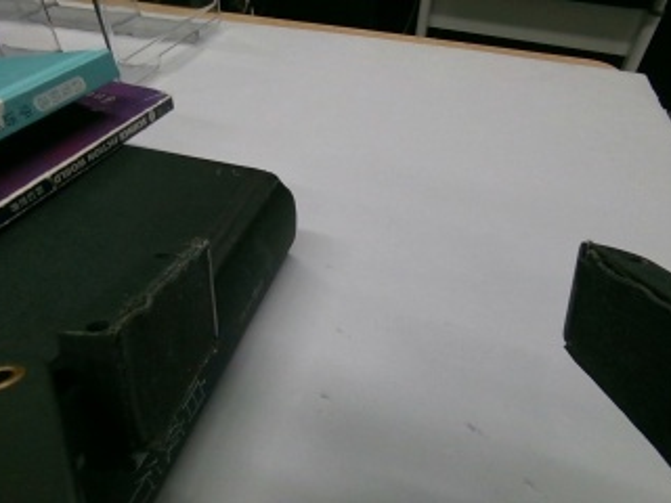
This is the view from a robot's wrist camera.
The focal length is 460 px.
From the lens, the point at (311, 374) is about 6 in away.
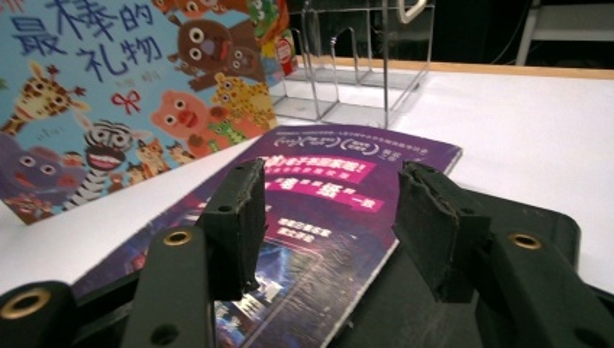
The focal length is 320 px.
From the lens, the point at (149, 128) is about 12 in away.
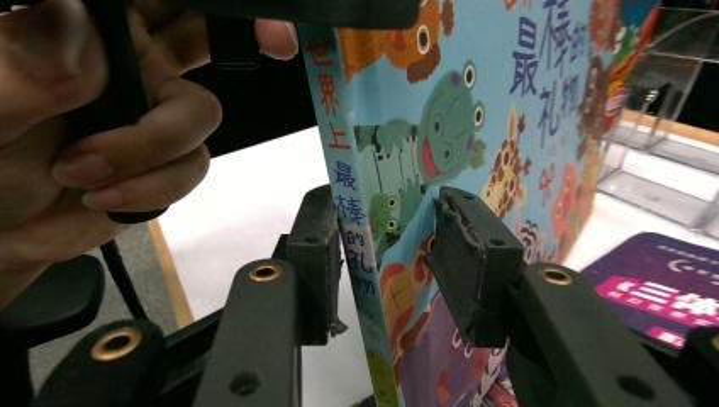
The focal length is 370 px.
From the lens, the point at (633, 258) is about 9 in away.
